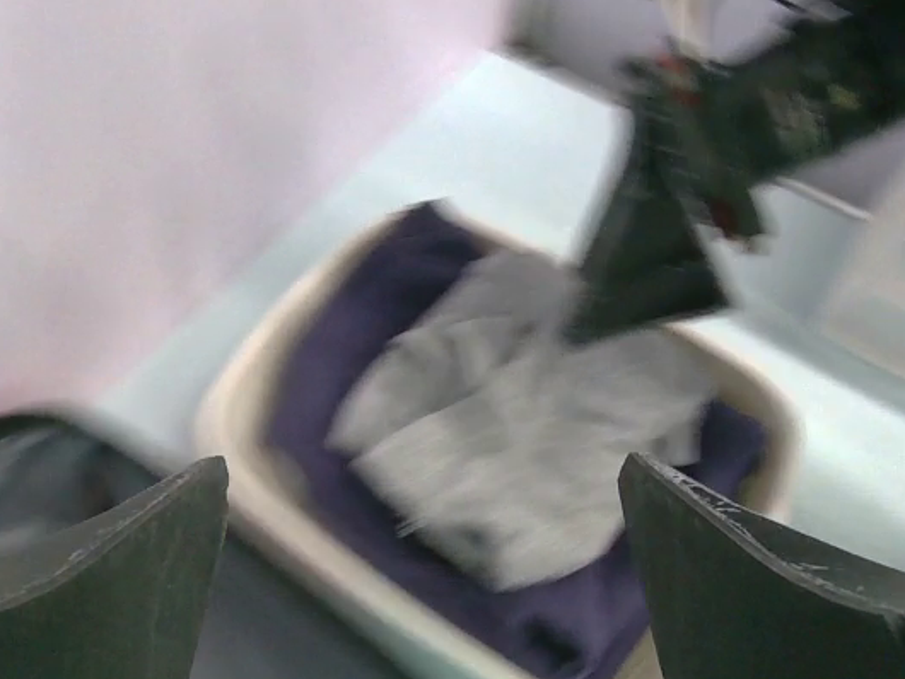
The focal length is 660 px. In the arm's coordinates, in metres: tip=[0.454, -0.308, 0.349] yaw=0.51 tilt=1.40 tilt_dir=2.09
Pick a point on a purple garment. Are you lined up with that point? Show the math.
Purple garment: at (572, 628)
Spot straight below the gripper: (438, 640)
Gap right in the picture ≈ 0.073 m
Gap up in the picture ≈ 0.004 m
Picture right, in the arm's axes = (cos(yaw), sin(yaw)) = (cos(0.51), sin(0.51)) = (0.873, 0.488)
Picture up, in the arm's axes = (-sin(yaw), cos(yaw)) = (-0.488, 0.873)
Move = gap right × picture right + gap up × picture up = 0.073 × (0.873, 0.488) + 0.004 × (-0.488, 0.873) = (0.062, 0.039) m
New position = tip + move = (0.454, -0.308) + (0.062, 0.039) = (0.516, -0.269) m
Length of the move = √(0.062² + 0.039²) = 0.073 m
Lined up (within 0.02 m)? 0.073 ≥ 0.02, so no
